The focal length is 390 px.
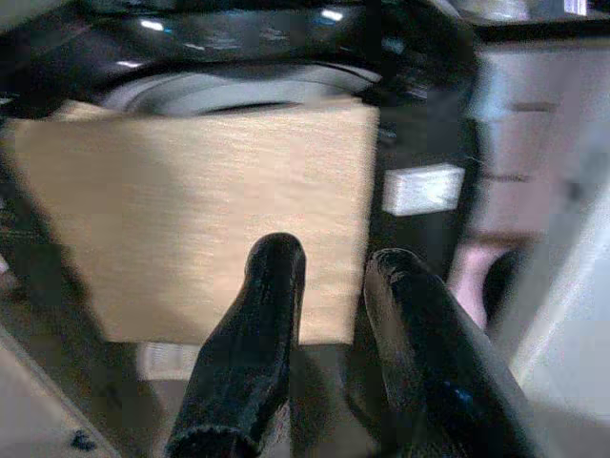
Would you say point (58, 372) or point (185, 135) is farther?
point (58, 372)

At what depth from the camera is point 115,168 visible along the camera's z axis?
374 millimetres

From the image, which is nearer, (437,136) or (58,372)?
(437,136)

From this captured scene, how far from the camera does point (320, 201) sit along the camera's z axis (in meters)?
0.38

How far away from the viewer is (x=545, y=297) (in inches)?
15.84

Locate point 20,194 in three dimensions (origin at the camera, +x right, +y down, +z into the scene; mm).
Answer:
(-286, -29, 392)

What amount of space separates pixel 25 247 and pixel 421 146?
16.68 inches

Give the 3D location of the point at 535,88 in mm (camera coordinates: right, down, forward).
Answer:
(550, -316, 900)

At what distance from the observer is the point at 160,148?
14.39 inches

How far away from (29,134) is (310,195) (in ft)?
0.90

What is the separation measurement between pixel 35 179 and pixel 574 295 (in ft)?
1.79

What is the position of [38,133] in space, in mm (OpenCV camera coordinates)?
(-251, -85, 368)

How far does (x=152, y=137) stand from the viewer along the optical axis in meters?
0.36

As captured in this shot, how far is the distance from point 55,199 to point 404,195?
354mm

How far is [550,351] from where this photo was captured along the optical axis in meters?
0.42

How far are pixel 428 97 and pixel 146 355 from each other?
46.4 centimetres

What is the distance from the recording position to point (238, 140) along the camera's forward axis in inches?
14.07

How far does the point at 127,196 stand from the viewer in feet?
1.26

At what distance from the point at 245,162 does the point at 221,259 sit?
116 millimetres

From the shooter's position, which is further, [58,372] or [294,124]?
[58,372]

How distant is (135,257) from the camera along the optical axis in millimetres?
426
